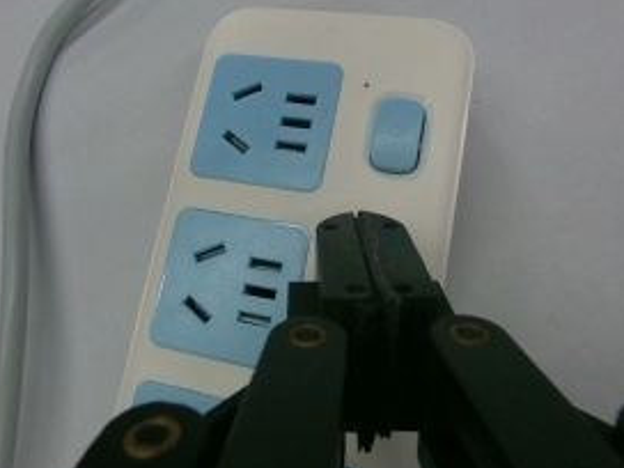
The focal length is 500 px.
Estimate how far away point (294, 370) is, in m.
0.06
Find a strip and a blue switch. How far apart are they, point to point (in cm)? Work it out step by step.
Strip: at (336, 49), depth ≈ 12.5 cm
Blue switch: at (398, 136), depth ≈ 11.6 cm
Difference across the image ≈ 2.7 cm
Depth difference = 12.5 - 11.6 = 0.9 cm
Distance = √(difference across the image² + depth difference²) = √(2.7² + 0.9²) = 2.8 cm
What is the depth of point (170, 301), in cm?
11.9
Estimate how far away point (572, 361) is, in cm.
12.7
